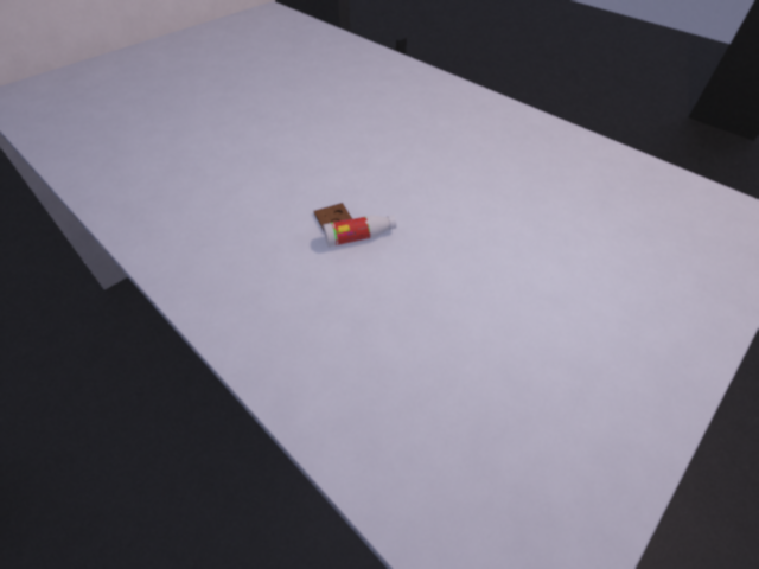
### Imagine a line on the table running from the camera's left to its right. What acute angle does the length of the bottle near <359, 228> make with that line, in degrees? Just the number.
17

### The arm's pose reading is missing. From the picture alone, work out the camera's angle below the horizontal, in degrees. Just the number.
50

